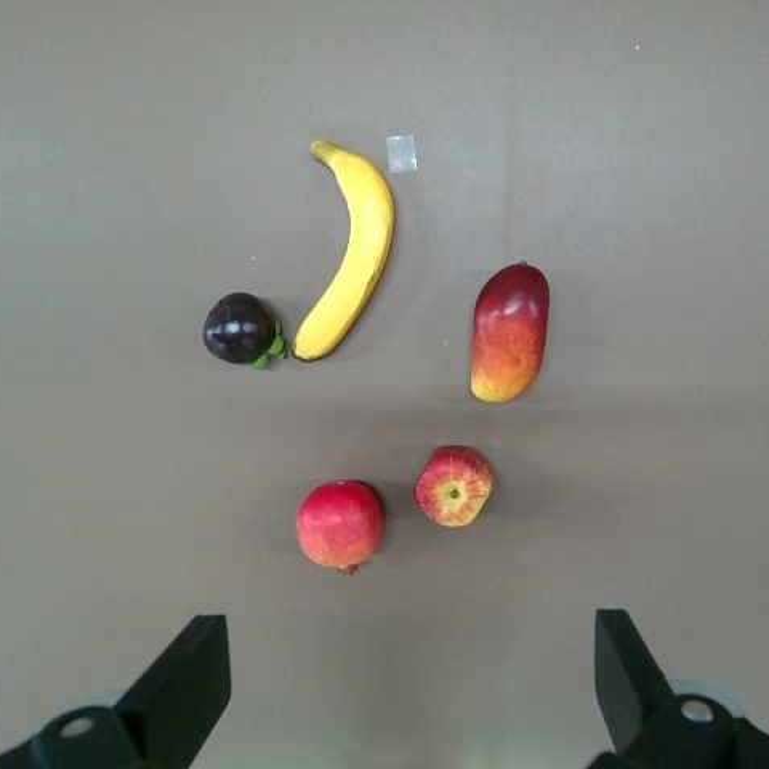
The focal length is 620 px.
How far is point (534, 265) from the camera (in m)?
0.556
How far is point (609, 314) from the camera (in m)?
0.561
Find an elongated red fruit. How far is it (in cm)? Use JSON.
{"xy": [511, 305], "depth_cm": 51.1}
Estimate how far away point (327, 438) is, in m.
0.596
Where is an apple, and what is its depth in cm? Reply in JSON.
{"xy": [455, 481], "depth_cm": 54.0}
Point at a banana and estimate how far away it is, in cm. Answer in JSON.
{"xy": [330, 319], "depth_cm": 53.8}
